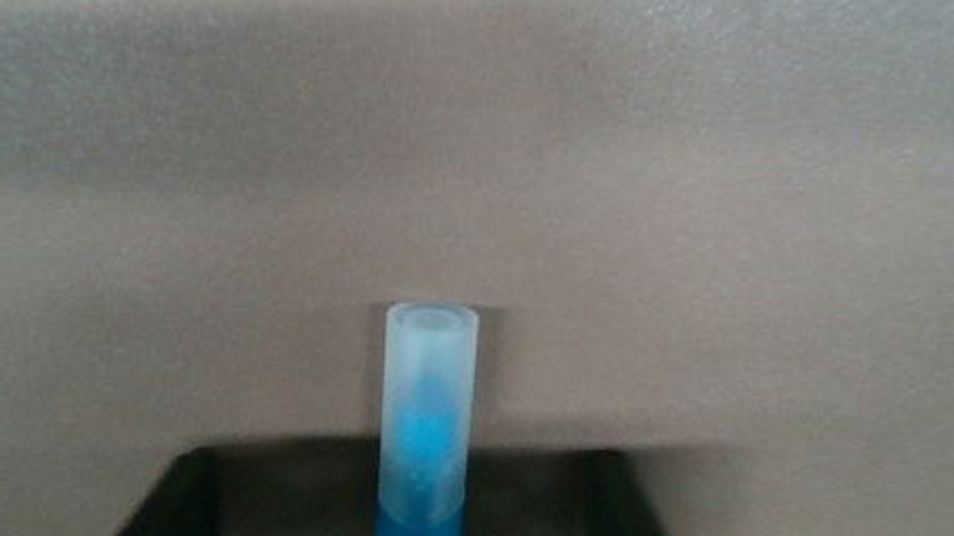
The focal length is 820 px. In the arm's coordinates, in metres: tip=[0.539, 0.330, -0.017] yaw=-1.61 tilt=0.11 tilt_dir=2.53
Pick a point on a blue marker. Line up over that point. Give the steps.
Blue marker: at (423, 520)
Where the gripper would land: (401, 480)
Offset right in the picture ≈ 0.007 m
Offset up in the picture ≈ 0.007 m (as if seen from straight overhead; perspective puts the point's pixel below the landing spot)
Picture right, in the arm's axes = (cos(yaw), sin(yaw)) = (cos(-1.61), sin(-1.61)) = (-0.039, -0.999)
Picture up, in the arm's axes = (-sin(yaw), cos(yaw)) = (0.999, -0.039)
Move = offset right * picture right + offset up * picture up = 0.007 * (-0.039, -0.999) + 0.007 * (0.999, -0.039) = (0.007, -0.007) m
New position = tip + move = (0.539, 0.330) + (0.007, -0.007) = (0.546, 0.323) m
Length of the move = sqrt(0.007^2 + (-0.007)^2) = 0.010 m
Lined up before the move (within 0.02 m)? 0.010 < 0.02, so yes
